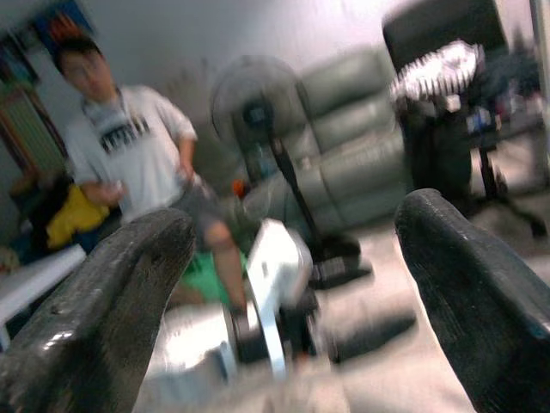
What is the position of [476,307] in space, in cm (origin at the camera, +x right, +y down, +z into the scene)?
(4.0, 2.1, 6.9)

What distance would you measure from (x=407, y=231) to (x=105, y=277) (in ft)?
0.249

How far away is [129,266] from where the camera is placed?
7.0 cm

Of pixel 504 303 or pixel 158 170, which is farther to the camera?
pixel 158 170

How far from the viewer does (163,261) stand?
8.4 cm

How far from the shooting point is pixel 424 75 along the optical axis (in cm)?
113.2

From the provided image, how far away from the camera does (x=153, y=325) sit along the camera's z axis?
0.078 meters

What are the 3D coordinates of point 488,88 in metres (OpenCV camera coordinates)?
(0.635, -0.345, 1.028)

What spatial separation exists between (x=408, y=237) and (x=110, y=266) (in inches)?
2.96

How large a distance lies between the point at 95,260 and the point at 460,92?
1.238m

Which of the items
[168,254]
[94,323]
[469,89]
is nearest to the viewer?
[94,323]

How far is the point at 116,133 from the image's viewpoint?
129.7cm

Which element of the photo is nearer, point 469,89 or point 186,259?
point 186,259

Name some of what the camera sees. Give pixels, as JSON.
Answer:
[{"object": "person", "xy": [130, 146]}]

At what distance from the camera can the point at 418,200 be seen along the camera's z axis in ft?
0.310

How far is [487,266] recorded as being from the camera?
0.066 meters

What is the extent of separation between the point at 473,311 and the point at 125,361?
7.0 centimetres

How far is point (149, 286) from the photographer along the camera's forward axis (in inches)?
2.99
